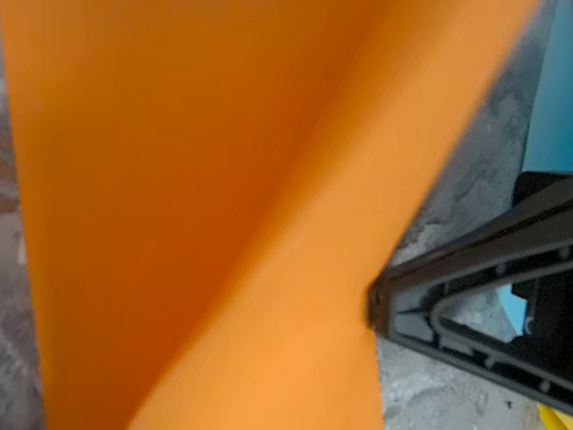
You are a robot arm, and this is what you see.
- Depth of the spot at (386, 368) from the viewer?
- 6.5 inches or so.
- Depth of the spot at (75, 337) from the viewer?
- 3.0 inches or so.
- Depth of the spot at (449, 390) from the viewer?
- 8.1 inches or so.
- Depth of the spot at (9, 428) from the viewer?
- 2.7 inches or so.
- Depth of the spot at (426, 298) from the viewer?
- 6.0 inches or so.
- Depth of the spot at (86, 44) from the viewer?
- 3.1 inches or so.
